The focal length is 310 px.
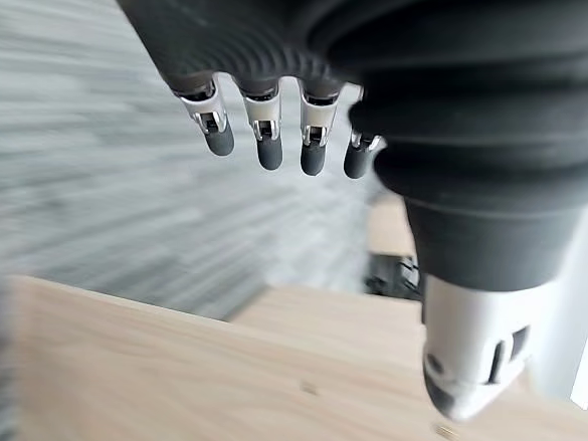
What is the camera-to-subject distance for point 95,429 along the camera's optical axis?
380 mm

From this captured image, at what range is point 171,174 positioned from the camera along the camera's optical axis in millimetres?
823

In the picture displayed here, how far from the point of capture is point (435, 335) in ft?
0.258

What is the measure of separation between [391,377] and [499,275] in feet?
0.572

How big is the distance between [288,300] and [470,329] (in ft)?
3.317

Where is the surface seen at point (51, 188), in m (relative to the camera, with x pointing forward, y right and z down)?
(0.592, -0.453, -0.059)

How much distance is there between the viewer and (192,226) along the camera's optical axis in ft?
2.901

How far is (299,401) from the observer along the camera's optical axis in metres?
0.241

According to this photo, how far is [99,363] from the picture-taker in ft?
1.240

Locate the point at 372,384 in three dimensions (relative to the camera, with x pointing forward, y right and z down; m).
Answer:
(0.212, 0.054, 0.114)

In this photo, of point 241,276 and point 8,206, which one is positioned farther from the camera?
point 241,276

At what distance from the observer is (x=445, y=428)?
0.187 meters

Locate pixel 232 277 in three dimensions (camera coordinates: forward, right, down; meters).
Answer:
(1.036, -0.205, 0.192)

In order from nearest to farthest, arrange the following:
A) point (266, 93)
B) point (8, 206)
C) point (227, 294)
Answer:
1. point (266, 93)
2. point (8, 206)
3. point (227, 294)

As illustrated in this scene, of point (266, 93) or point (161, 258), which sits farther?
point (161, 258)

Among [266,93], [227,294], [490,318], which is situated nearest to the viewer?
[490,318]

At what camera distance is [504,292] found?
0.063m

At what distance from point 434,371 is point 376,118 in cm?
6.8

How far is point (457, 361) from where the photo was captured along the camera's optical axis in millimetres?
75

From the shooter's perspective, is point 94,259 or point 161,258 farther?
point 161,258

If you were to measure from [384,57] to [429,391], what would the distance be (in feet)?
0.289

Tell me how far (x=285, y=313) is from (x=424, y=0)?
0.978 meters

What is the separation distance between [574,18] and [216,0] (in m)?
0.058
